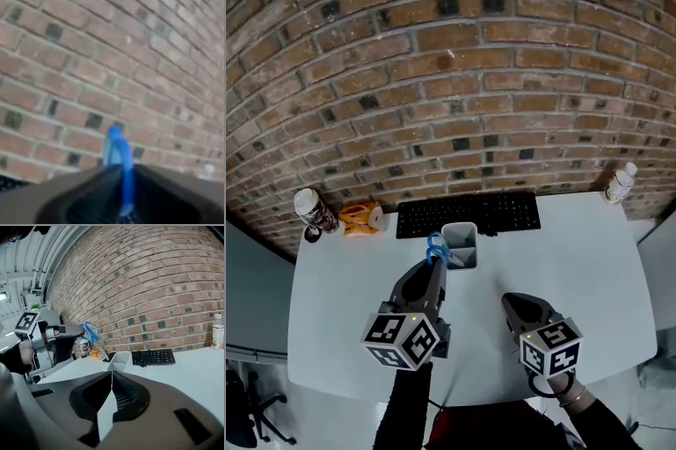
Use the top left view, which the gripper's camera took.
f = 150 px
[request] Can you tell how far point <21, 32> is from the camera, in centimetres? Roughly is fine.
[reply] Close to 30 centimetres.
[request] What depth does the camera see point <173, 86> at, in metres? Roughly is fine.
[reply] Approximately 0.49 metres.
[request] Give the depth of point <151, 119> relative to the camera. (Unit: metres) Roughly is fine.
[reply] The camera is 0.48 metres from point <151, 119>.
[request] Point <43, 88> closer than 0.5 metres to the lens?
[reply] yep
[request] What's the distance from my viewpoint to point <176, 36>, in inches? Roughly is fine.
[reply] Somewhere near 18 inches.
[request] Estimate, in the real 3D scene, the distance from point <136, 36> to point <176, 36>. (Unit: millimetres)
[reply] Just about 170 millimetres.
